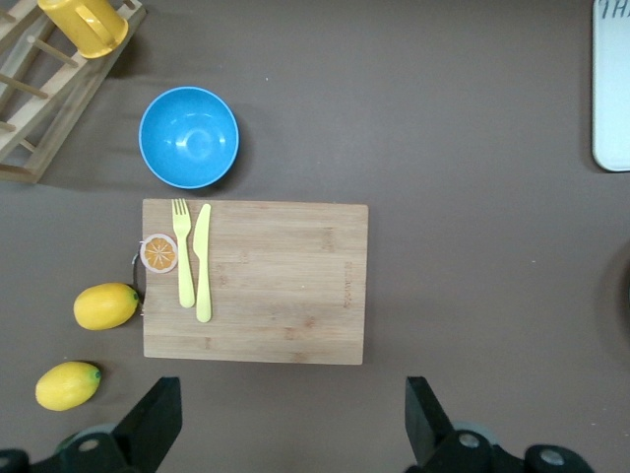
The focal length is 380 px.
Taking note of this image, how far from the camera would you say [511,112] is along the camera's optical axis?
0.552m

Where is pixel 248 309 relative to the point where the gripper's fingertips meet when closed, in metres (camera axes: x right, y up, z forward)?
(-0.093, -0.040, 0.400)

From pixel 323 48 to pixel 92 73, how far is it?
1.086ft

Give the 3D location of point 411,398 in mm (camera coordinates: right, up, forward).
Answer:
(34, -58, 139)

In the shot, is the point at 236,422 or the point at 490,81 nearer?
the point at 490,81

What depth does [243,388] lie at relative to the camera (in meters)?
0.585

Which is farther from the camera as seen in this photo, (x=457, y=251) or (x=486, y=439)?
(x=457, y=251)

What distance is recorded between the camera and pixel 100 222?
57.2 centimetres

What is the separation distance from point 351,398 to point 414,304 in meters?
0.175

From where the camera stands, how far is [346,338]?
0.566m

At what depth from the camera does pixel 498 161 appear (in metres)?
0.557

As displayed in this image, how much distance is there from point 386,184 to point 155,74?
0.377m

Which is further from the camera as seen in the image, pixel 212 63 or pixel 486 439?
pixel 212 63

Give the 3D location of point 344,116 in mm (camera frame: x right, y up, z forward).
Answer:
(38, 181, 557)

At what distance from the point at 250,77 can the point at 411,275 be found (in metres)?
0.376

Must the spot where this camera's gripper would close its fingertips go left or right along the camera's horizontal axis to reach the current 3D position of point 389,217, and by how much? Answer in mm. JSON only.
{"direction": "right", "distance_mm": 116}

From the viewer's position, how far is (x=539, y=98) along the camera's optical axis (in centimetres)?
55.0

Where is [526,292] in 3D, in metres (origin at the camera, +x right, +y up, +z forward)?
(0.312, -0.077, 0.569)

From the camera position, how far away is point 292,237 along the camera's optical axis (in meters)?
0.556

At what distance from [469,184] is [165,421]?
52.8 centimetres

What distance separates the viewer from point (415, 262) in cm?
56.9

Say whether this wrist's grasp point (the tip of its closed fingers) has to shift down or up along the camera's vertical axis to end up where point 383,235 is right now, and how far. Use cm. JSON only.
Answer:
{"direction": "up", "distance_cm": 7.1}

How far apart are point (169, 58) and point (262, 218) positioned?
271mm

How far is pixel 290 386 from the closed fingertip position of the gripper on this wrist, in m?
0.451

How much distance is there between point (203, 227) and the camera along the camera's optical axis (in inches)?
21.77
